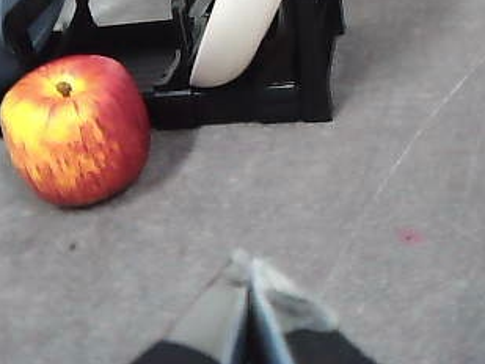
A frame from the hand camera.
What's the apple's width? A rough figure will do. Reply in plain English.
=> 3 in wide.
